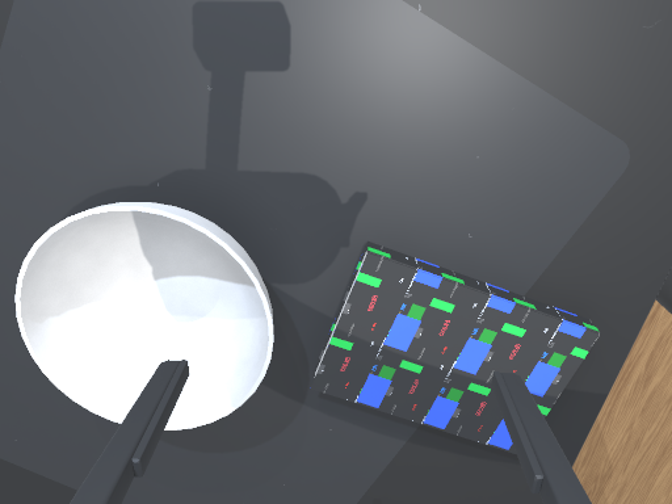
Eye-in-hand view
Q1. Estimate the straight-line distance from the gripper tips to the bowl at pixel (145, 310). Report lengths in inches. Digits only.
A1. 12.3

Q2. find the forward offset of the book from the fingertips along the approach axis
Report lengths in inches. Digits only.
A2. 8.8

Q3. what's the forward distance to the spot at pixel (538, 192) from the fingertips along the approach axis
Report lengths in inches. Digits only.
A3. 9.6

